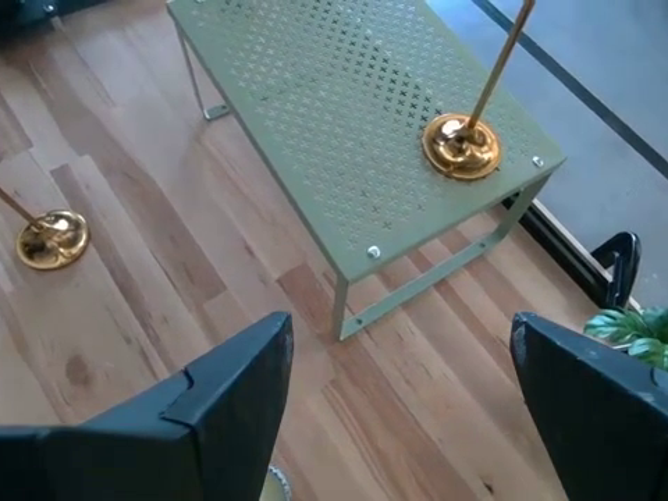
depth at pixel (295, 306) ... 470 mm
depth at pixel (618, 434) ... 66 mm
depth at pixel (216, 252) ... 491 mm
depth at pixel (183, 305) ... 465 mm
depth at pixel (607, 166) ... 1620 mm
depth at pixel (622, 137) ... 1683 mm
